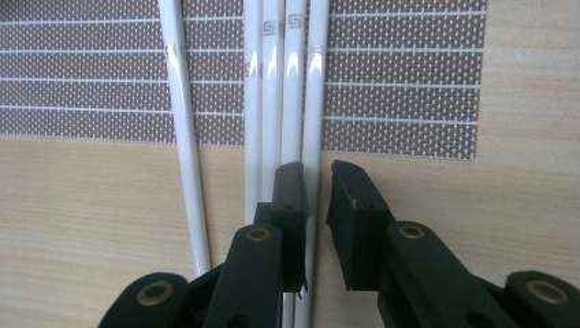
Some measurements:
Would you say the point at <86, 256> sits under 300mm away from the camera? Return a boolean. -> true
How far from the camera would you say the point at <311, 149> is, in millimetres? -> Maybe 113mm.
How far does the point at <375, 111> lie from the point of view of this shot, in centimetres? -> Roughly 11cm from the viewpoint.
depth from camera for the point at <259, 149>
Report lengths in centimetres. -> It's about 11cm away.
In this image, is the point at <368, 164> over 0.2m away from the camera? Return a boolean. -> false
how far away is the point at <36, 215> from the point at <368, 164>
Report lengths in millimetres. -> Best guess: 155mm.
